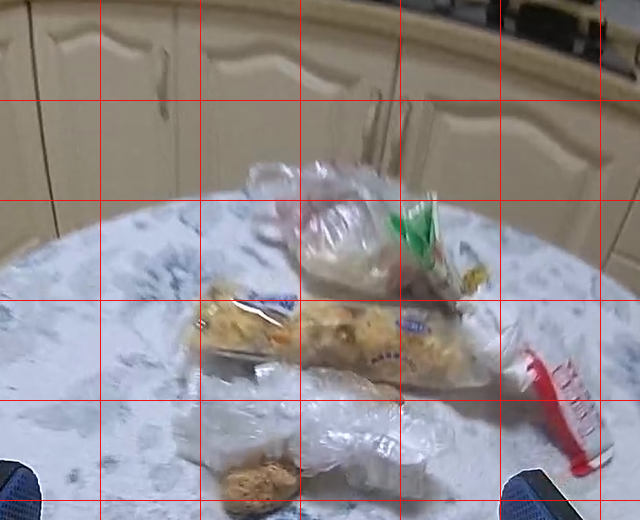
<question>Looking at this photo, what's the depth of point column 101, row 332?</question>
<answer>~0.34m.</answer>
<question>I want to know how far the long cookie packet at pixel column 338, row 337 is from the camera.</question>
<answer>~0.30m.</answer>
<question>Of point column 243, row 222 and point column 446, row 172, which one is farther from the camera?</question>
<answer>Point column 446, row 172.</answer>
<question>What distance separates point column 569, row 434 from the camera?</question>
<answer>~0.29m.</answer>
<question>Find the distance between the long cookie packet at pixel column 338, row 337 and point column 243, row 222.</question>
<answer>~0.19m.</answer>
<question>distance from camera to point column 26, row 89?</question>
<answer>~1.18m.</answer>
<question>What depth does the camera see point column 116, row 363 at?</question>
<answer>~0.32m.</answer>
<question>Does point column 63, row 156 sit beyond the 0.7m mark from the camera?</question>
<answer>Yes.</answer>
